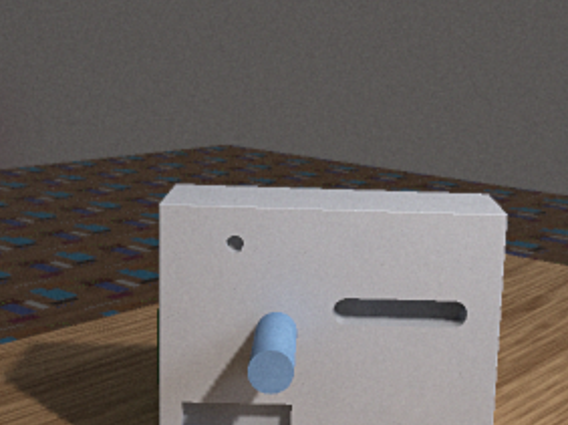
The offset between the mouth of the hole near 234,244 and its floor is 0.007 m.
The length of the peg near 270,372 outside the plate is 0.066 m.
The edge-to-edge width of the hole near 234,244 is 0.010 m.
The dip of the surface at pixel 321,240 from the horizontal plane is 90 deg.
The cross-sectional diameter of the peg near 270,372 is 0.023 m.
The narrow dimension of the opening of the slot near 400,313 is 0.016 m.
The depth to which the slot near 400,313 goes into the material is 0.018 m.
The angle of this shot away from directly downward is 79 deg.
